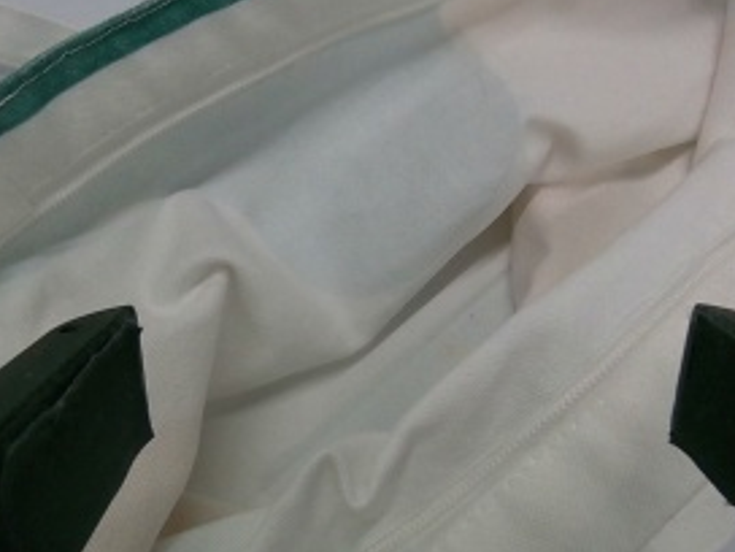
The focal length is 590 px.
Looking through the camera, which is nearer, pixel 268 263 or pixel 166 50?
pixel 166 50

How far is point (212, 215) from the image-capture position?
17.9 centimetres

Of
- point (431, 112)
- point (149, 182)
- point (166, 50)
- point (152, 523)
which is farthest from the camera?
point (431, 112)

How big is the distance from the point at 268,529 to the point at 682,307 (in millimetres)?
105

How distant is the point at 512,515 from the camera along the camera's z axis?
126mm

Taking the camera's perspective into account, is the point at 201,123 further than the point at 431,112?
No

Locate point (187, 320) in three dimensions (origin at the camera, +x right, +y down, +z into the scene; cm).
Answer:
(-4.8, 1.2, 15.3)

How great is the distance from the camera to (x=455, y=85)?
198 mm

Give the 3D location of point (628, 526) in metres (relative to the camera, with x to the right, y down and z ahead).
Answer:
(0.055, 0.053, 0.123)

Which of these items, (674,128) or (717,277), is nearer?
(717,277)

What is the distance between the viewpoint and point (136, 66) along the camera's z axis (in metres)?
0.15

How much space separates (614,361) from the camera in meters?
0.13

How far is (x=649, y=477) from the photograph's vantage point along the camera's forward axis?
0.410ft

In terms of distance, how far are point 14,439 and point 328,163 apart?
153mm

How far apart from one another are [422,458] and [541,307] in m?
0.04

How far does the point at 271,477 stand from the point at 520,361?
90mm

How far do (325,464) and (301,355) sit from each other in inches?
2.51

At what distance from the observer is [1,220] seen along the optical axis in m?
0.14

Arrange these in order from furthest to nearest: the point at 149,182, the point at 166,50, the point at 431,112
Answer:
the point at 431,112 → the point at 149,182 → the point at 166,50

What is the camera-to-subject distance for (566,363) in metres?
0.13

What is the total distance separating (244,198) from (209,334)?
56mm

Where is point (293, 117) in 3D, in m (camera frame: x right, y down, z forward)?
(-0.025, -0.052, 0.195)

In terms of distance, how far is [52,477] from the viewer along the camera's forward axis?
6.7cm
